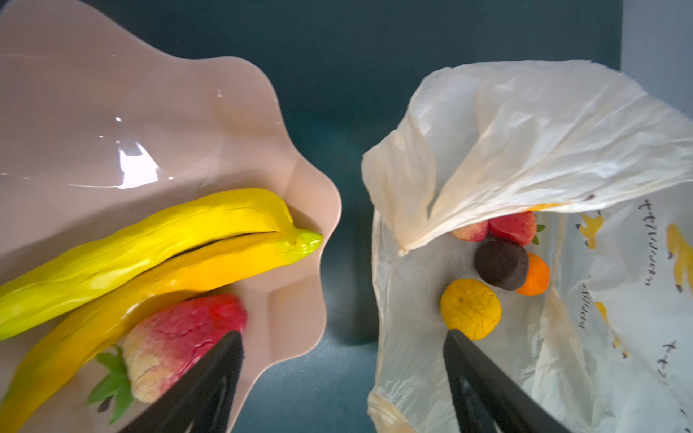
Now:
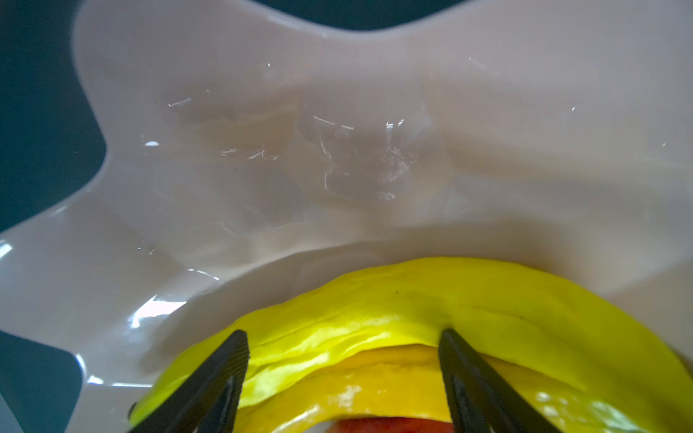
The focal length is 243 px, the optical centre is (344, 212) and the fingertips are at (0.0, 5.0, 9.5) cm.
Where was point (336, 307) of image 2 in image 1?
[153, 226]
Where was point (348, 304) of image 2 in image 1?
[162, 223]
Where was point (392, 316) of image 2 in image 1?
[192, 225]
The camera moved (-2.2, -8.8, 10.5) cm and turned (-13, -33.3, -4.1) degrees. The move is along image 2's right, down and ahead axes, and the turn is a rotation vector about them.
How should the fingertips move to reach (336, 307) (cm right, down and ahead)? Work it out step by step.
In image 1: (153, 226)
Lens distortion: small
Corrected for the turn = (153, 226) rotated by (13, 33.3, 4.1) degrees = (324, 165)
Parallax in y = 165 - 307 = -142 px
Pixels from centre = 165 - 212 = -47 px
Depth = (focal length * move down - pixels from centre * move ahead) / parallax = (243 * (-8.8) - (-47) * 10.5) / (-142) = (-2138.4 - (-493.5)) / (-142) = -1644.9 / (-142) = 11.6 cm
Right of the camera ≈ -0.4 cm
Down from the camera ≈ 4.3 cm
From the fingertips = (right, down, depth) - fingertips = (-0.4, 4.3, 11.6) - (0.0, 5.0, 9.5) = (-0.4, -0.7, 2.1) cm
Would the fingertips close on that exact spot? no
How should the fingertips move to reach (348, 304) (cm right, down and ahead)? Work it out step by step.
In image 1: (162, 223)
Lens distortion: small
Corrected for the turn = (162, 223) rotated by (13, 33.3, 4.1) degrees = (329, 163)
Parallax in y = 163 - 304 = -141 px
Pixels from centre = 163 - 212 = -49 px
Depth = (focal length * move down - pixels from centre * move ahead) / parallax = (243 * (-8.8) - (-49) * 10.5) / (-141) = (-2138.4 - (-514.5)) / (-141) = -1623.9 / (-141) = 11.5 cm
Right of the camera ≈ 0.2 cm
Down from the camera ≈ 4.1 cm
From the fingertips = (right, down, depth) - fingertips = (0.2, 4.1, 11.5) - (0.0, 5.0, 9.5) = (0.2, -0.9, 2.0) cm
Would the fingertips close on that exact spot? no
